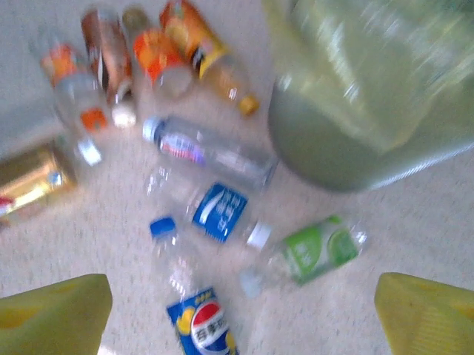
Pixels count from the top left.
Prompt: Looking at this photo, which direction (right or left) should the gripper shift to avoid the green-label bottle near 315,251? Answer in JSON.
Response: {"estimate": "left"}

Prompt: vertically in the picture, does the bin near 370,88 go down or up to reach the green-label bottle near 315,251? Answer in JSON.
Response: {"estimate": "down"}

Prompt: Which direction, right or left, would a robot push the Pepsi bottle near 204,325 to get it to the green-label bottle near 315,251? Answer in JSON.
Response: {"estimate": "right"}

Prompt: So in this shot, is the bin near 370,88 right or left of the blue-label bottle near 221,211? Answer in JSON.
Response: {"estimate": "right"}

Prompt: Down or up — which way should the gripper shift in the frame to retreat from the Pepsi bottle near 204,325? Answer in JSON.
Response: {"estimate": "up"}

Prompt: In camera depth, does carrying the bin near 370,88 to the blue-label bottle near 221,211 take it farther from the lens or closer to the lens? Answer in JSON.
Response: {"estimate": "farther"}

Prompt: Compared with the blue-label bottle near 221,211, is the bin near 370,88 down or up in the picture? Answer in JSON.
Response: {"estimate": "up"}

